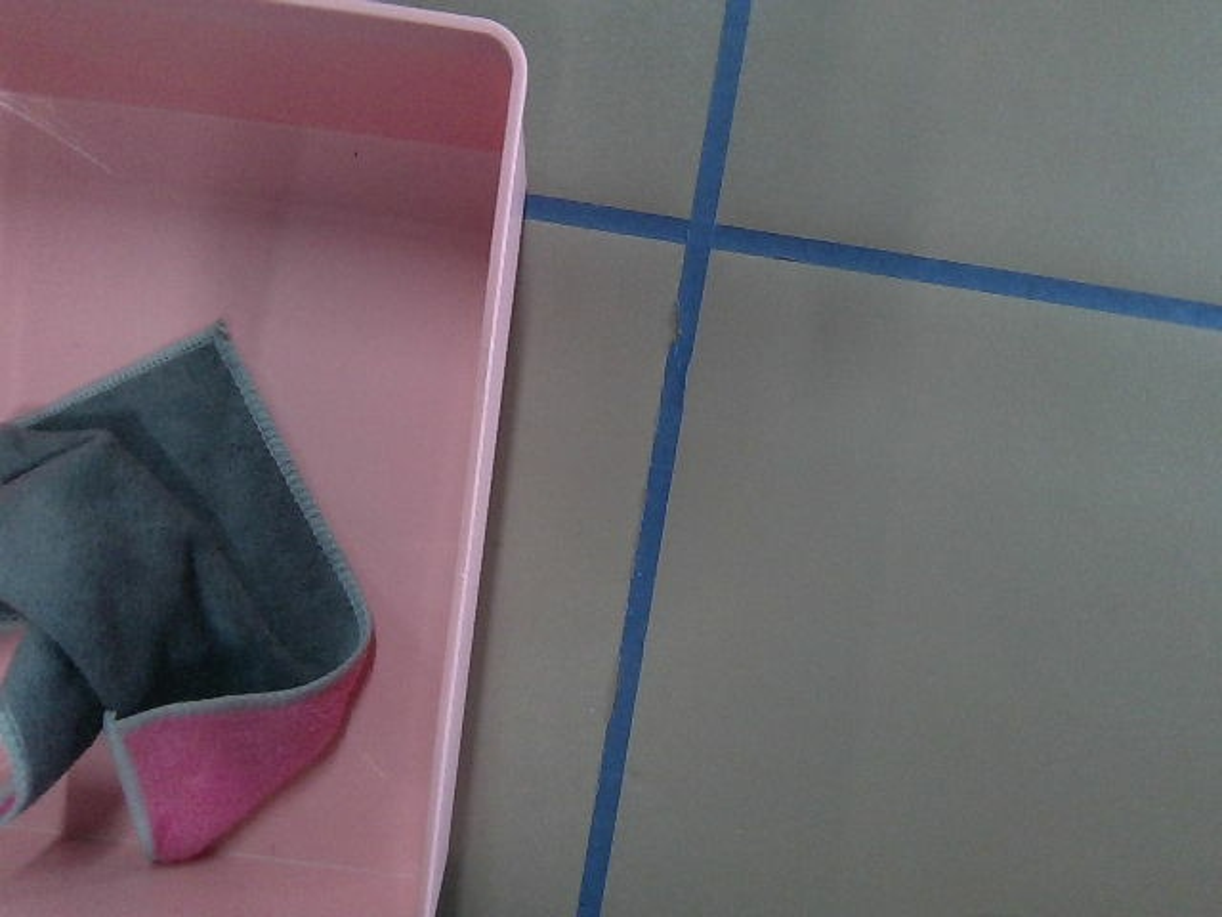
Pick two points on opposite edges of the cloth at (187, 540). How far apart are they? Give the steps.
Physical span: about 21.1 cm
Opposite edges: (187, 339), (187, 858)
Apparent span = 858 - 339 = 519 px
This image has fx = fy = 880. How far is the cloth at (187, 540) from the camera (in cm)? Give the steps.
Depth = focal length * physical span / apparent span = 880 * 21.1 / 519 = 35.8 cm
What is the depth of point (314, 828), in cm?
37.4
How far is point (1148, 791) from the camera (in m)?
0.375
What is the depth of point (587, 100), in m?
0.357
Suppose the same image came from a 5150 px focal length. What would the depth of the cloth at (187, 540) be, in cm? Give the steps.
Depth = focal length * physical span / apparent span = 5150 * 21.1 / 519 = 209.4 cm
